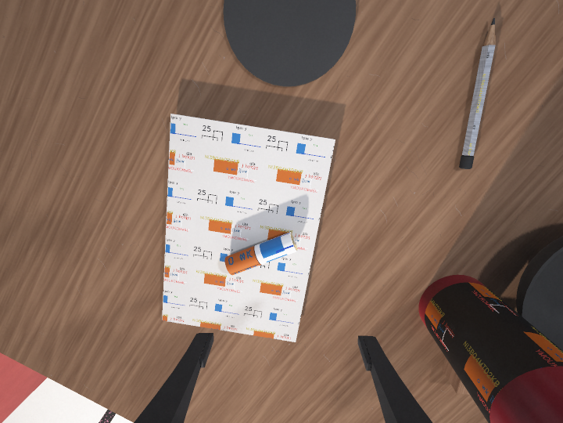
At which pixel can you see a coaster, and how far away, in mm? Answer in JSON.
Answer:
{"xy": [288, 37], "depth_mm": 233}

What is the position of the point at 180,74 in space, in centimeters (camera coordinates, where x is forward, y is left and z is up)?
(24.9, 8.6, 11.7)

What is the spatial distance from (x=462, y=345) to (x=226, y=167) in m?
0.236

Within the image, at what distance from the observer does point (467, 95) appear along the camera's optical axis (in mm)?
242

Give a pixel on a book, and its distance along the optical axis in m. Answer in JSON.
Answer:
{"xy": [237, 213], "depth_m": 0.267}

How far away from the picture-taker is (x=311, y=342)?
31.6 centimetres

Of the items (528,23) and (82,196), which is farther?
(82,196)

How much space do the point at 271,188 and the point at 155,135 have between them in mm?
116

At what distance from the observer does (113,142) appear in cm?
26.8

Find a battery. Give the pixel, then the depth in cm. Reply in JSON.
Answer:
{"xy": [261, 254], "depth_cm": 25.7}

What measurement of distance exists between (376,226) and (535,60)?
0.181 m

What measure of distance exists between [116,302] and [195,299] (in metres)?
0.094

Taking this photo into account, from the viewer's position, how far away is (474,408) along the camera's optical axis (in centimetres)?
32.9

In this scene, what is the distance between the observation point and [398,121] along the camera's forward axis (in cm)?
25.0

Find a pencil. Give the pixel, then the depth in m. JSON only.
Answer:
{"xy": [478, 99], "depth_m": 0.234}

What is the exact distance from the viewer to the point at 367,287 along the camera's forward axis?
0.295m

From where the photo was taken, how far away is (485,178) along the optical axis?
259 mm

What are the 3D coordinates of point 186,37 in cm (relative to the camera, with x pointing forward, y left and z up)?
(24.1, 7.8, 14.4)

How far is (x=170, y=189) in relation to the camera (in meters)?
0.264

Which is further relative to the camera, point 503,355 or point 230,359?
point 230,359

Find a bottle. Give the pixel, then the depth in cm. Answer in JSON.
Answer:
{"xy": [495, 352], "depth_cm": 19.9}

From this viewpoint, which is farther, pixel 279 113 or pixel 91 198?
pixel 91 198
